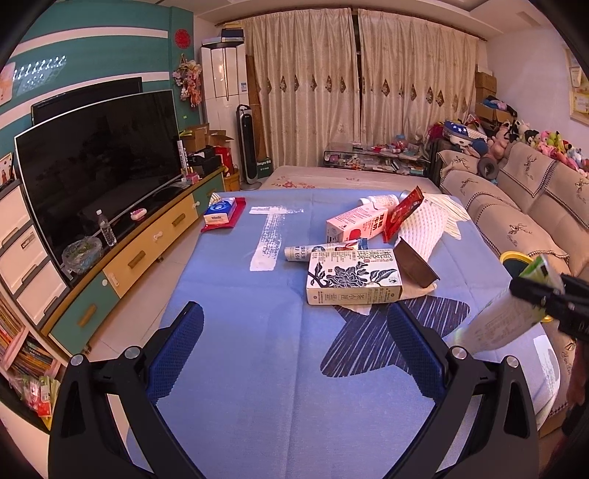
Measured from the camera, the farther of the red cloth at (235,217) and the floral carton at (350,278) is the red cloth.
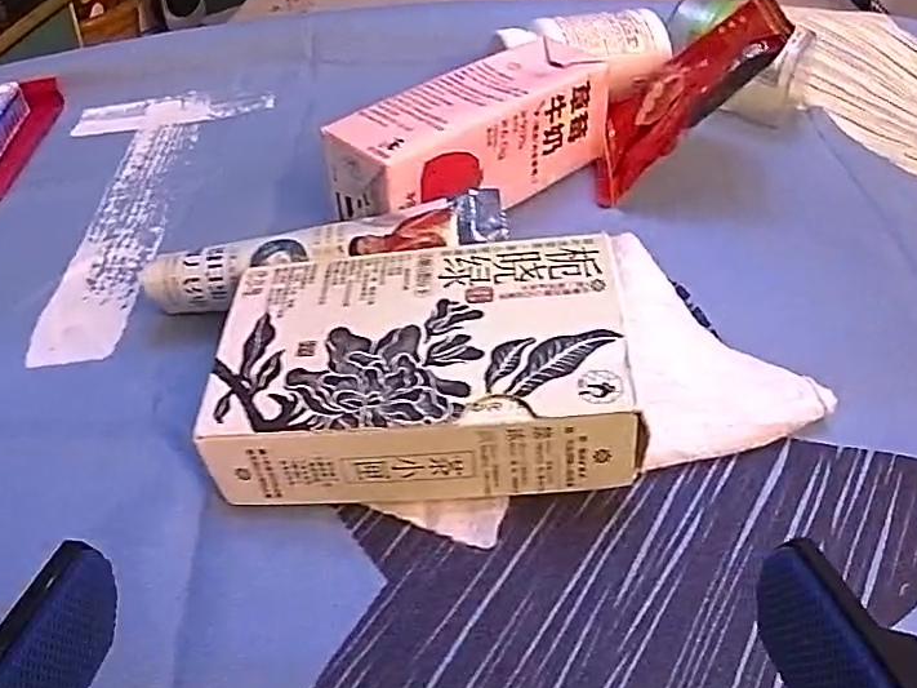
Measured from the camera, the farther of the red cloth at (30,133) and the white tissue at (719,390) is the red cloth.
